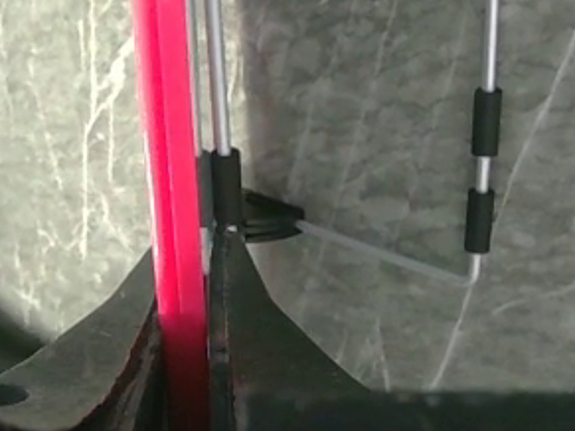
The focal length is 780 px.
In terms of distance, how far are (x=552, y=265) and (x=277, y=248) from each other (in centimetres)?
15.3

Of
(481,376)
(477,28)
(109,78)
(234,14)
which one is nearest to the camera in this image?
(477,28)

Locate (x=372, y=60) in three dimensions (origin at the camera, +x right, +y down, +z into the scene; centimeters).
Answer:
(3.7, -6.8, 33.8)

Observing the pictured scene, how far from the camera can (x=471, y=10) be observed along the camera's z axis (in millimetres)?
298

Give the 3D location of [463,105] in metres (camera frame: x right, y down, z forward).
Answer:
(0.070, -0.044, 0.315)

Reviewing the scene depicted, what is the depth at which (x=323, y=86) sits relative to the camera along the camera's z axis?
36.2 centimetres

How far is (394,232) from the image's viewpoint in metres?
0.361

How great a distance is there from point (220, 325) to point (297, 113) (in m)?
0.287

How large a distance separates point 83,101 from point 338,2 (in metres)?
0.235

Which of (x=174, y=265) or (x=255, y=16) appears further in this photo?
(x=255, y=16)

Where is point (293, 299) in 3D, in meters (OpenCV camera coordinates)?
(0.002, 0.045, 0.425)

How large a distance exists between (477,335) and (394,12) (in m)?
0.143

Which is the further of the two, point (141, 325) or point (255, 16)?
point (255, 16)

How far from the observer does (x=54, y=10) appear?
500mm

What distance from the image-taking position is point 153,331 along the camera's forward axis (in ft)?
0.316

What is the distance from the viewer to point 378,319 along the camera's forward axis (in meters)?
0.387

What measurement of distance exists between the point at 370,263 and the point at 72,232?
0.943ft

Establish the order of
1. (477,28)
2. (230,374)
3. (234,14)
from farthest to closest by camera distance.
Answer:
(234,14) → (477,28) → (230,374)

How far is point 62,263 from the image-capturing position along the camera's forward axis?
60.9 cm

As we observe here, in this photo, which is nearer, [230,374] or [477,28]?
[230,374]

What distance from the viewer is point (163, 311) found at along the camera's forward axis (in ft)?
0.321

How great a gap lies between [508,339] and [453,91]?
0.351ft

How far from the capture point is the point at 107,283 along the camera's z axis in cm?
56.8
